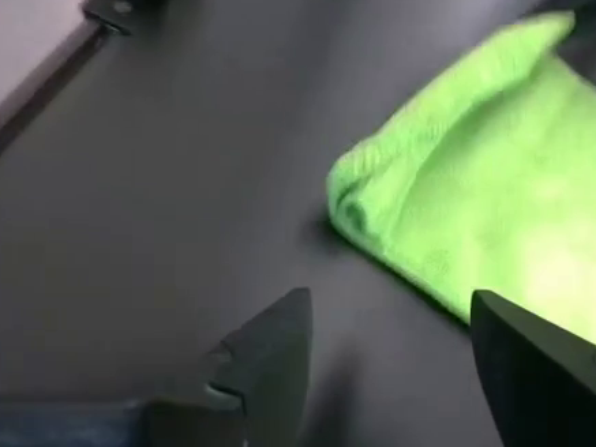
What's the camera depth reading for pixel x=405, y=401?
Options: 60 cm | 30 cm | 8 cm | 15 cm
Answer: 15 cm
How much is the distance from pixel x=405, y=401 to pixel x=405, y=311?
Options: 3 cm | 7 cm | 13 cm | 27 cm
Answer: 3 cm
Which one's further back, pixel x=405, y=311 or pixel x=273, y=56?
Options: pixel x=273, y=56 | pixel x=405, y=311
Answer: pixel x=273, y=56
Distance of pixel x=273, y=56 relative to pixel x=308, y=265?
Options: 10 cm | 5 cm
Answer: 10 cm
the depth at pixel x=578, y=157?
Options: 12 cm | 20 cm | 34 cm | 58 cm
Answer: 20 cm
